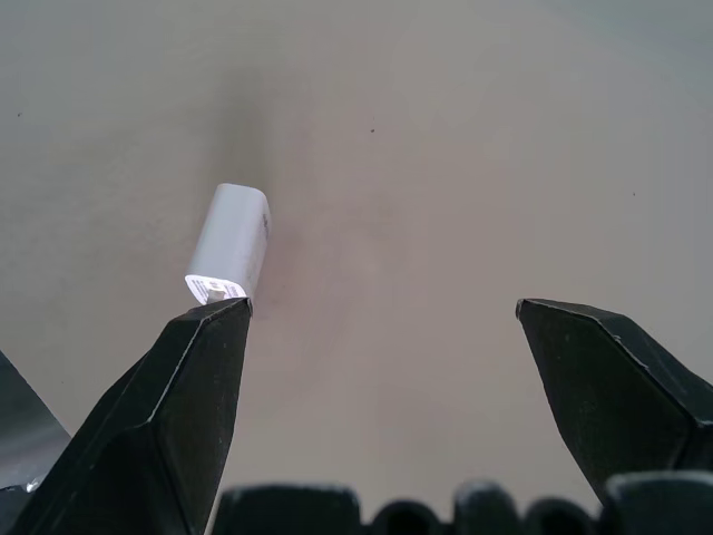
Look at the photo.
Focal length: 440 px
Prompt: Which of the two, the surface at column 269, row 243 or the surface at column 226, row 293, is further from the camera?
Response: The surface at column 269, row 243.

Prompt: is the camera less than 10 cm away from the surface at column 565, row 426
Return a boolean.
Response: True

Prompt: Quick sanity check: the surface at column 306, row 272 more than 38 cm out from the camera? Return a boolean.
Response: False

